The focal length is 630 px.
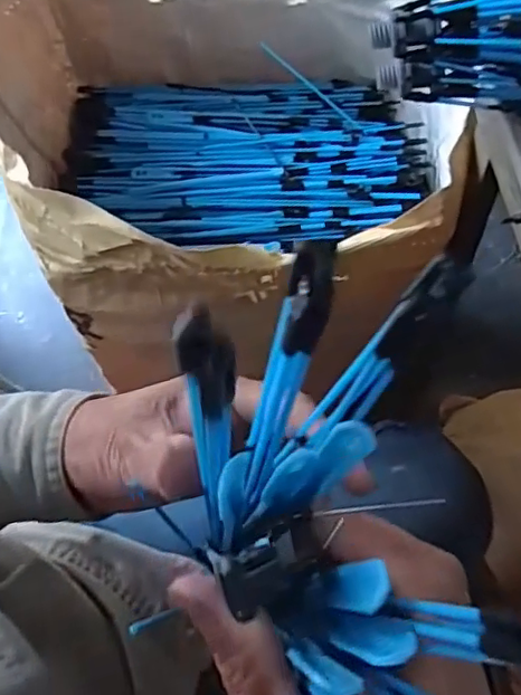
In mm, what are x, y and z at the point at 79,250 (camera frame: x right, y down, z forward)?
(-134, -74, 468)

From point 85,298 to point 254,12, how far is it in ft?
1.089

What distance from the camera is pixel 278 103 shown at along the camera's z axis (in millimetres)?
652

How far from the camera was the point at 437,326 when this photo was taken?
95.0 centimetres

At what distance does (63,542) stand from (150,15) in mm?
486

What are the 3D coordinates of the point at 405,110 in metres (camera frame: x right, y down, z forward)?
(0.157, -0.258, 0.648)

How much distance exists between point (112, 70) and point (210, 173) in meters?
0.207

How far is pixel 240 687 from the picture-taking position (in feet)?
0.623

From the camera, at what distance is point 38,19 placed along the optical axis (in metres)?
0.572

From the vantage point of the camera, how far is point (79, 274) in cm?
51.4

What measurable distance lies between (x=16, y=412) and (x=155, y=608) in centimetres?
19.4

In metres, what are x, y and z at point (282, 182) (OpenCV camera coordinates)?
(0.020, -0.153, 0.563)

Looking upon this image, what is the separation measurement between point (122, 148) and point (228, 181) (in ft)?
0.372

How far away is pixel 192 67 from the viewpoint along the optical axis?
26.45 inches

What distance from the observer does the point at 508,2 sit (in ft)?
0.922

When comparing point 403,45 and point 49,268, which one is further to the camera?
point 49,268

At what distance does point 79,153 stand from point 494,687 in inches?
30.36

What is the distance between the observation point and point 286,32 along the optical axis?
2.040ft

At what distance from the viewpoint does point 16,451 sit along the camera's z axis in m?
0.291
